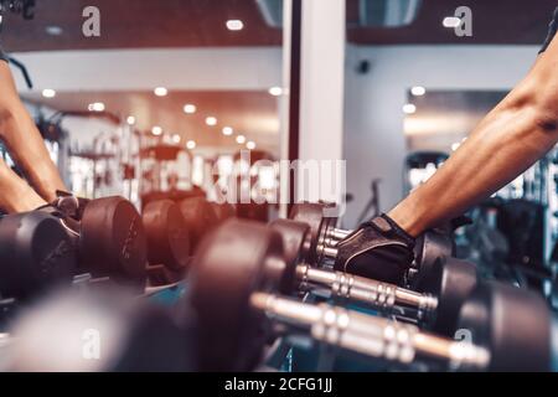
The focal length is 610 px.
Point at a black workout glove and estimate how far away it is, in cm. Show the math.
Location: (377, 251)
Edge pixels: (337, 254), (413, 247)
Size in the image = sqrt((413 - 337)^2 + (254 - 247)^2) = 76 px
Real size ≈ 8.8 cm
Depth = focal length * real size / size in the image = 610 * 8.8 / 76 = 70.6 cm
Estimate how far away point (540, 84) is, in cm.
62.0
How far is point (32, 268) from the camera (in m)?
0.567
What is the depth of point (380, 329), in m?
0.427
